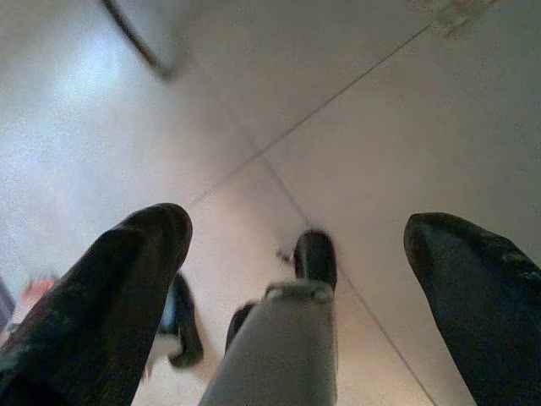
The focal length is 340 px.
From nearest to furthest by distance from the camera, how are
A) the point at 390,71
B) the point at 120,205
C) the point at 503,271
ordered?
the point at 503,271
the point at 390,71
the point at 120,205

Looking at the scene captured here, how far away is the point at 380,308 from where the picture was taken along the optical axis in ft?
1.944

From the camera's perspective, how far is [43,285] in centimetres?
72.5

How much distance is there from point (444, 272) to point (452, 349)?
0.018 m

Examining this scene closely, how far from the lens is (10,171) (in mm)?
760

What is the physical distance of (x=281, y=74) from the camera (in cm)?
61.7

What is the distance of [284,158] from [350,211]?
15.2 cm

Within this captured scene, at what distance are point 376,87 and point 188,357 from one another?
0.602 meters

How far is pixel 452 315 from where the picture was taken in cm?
8.0

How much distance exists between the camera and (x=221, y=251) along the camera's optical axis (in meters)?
0.648

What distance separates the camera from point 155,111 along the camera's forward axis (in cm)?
67.0

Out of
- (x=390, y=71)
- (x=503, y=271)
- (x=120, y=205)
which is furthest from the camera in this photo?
(x=120, y=205)

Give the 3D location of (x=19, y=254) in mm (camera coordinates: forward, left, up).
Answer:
(755, 561, -122)

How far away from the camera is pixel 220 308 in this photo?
64.6cm

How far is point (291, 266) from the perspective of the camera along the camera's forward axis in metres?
0.621

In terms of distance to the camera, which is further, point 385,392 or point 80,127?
point 80,127

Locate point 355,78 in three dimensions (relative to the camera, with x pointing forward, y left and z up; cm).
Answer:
(59.3, -14.9, 21.2)

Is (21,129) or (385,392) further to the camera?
(21,129)

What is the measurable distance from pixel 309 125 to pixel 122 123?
378 millimetres

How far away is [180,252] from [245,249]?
0.545 m

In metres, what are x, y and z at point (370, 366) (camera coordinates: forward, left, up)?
(0.600, -0.178, -0.296)

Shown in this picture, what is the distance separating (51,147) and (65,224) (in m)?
0.170

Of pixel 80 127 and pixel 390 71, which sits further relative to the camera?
pixel 80 127
